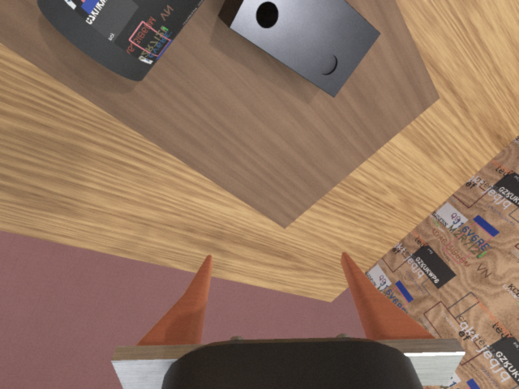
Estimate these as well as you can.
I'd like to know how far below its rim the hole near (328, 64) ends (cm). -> Around 0.3 cm.
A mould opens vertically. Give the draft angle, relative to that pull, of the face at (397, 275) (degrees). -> Around 0 degrees.
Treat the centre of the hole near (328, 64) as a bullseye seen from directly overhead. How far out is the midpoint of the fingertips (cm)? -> Around 9.8 cm.
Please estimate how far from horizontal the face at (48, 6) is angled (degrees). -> Around 52 degrees.
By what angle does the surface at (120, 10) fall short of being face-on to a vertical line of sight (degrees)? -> Around 1 degree.
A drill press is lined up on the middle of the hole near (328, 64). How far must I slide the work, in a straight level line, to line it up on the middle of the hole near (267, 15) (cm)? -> Around 6.2 cm.
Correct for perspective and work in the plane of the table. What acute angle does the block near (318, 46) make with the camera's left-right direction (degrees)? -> Around 34 degrees.
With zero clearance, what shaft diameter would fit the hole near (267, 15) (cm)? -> Around 1.6 cm.
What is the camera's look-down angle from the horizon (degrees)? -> Around 49 degrees.
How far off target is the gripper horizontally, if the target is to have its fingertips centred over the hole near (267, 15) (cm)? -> Around 9.3 cm.
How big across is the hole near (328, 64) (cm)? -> Around 1.6 cm.
